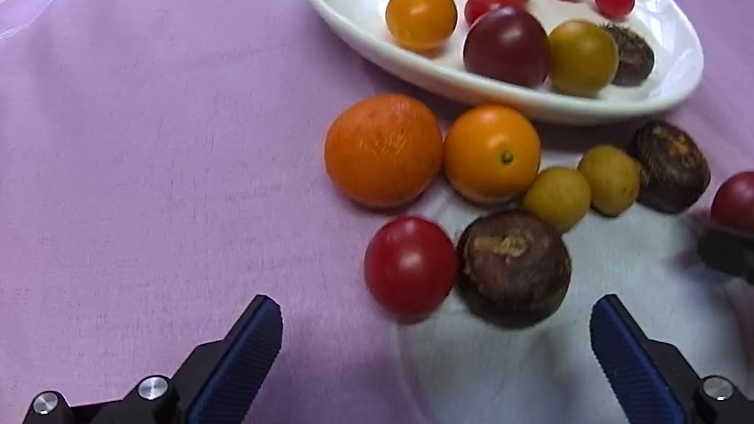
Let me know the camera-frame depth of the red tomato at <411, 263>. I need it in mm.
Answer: 125
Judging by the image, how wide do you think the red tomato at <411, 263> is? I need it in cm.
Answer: 2.9
